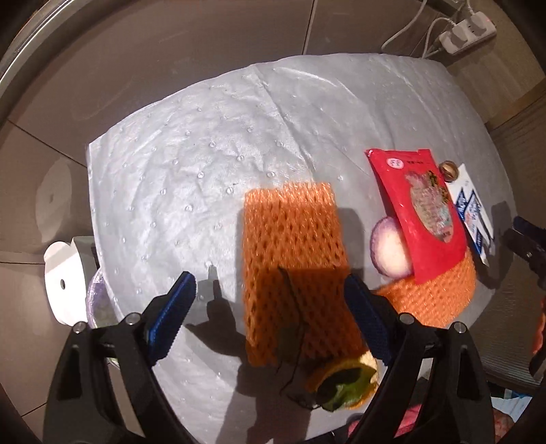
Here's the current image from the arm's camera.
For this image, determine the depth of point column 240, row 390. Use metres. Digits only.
0.134
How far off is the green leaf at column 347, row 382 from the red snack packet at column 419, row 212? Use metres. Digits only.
0.145
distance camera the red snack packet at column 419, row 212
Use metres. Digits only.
0.135
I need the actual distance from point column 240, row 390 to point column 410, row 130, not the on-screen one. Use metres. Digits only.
0.300
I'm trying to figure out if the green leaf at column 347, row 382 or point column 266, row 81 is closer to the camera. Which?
green leaf at column 347, row 382
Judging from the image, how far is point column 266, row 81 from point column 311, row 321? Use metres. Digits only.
0.214
